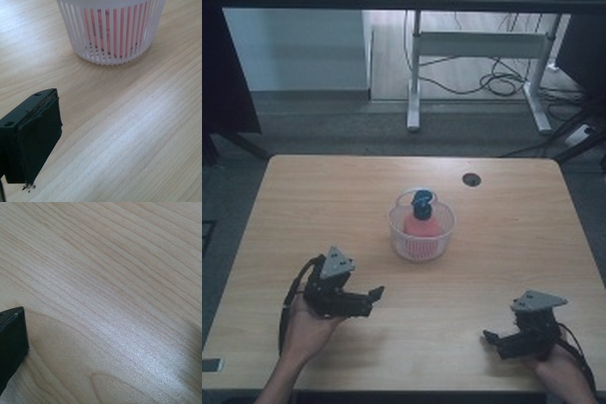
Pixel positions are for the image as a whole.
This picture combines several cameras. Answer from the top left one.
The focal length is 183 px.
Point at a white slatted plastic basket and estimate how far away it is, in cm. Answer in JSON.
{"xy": [111, 29], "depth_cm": 19.3}
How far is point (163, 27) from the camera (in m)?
0.303
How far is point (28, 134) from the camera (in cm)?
7.1
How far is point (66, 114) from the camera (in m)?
0.202
